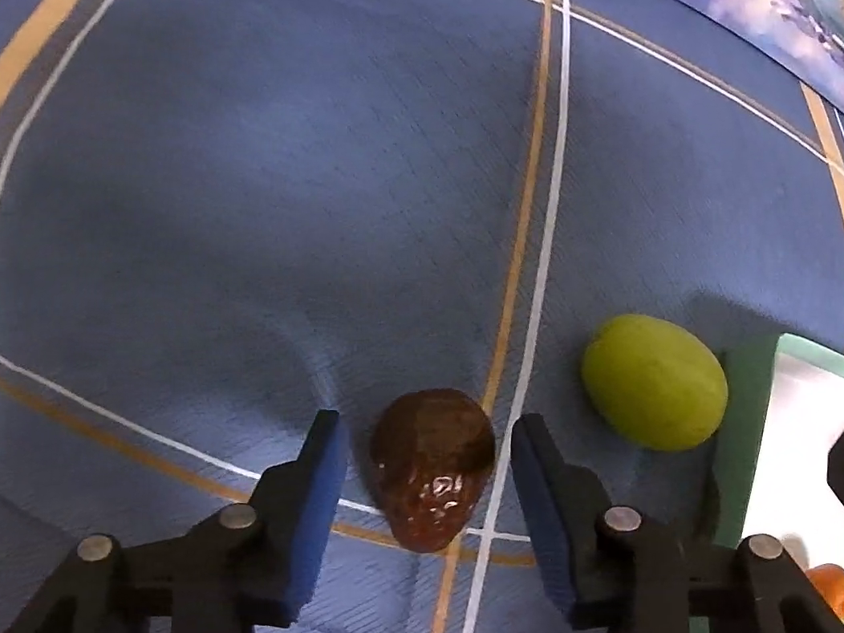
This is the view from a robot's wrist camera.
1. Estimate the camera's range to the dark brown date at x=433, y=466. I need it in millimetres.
110 mm
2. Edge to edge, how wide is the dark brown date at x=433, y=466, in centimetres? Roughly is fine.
3 cm
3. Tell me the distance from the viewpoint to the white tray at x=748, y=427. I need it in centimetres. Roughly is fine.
14 cm
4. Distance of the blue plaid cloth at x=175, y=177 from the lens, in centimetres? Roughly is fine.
14 cm
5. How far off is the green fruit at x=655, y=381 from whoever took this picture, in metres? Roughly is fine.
0.13 m
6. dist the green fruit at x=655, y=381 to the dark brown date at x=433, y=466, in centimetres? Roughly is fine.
7 cm
